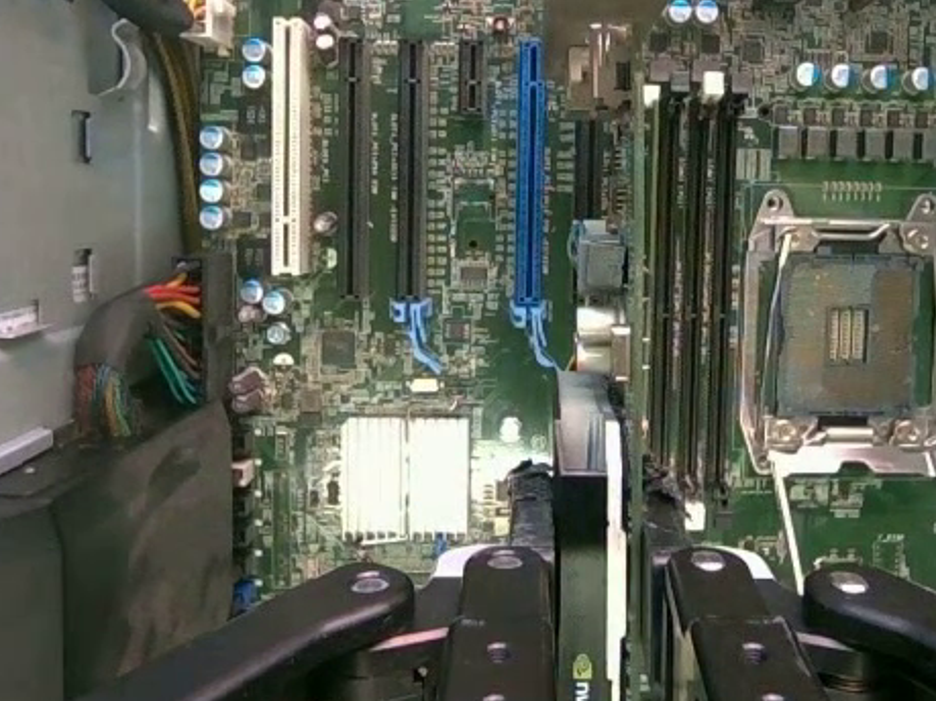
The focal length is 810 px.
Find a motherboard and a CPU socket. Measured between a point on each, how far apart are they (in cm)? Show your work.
Motherboard: pixel (433, 363), depth ≈ 27.1 cm
CPU socket: pixel (851, 333), depth ≈ 28.9 cm
Offset across the image ≈ 14.8 cm
Depth offset = 28.9 - 27.1 = 1.8 cm
Total distance = √(offset across the image² + depth offset²) = √(14.8² + 1.8²) = 14.9 cm
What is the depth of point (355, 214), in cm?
28.1
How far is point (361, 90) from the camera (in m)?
0.28
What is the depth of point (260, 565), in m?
0.29
